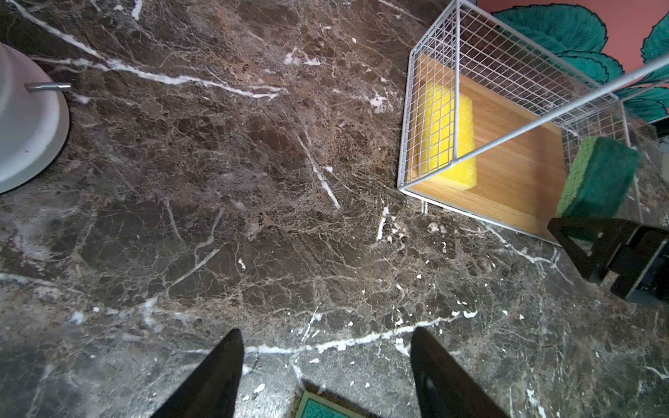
Relative to the camera, the spot at pixel (x=320, y=165) sits at a depth of 10 in.
Relative to the camera, the spot at pixel (x=332, y=8) sits at a depth of 12 in.
Relative to the camera, the spot at pixel (x=220, y=40) sits at a depth of 10 in.
Relative to the camera, the spot at pixel (x=159, y=77) sits at a depth of 9 in.
Relative to the camera, the spot at pixel (x=40, y=36) sits at a depth of 7 in.
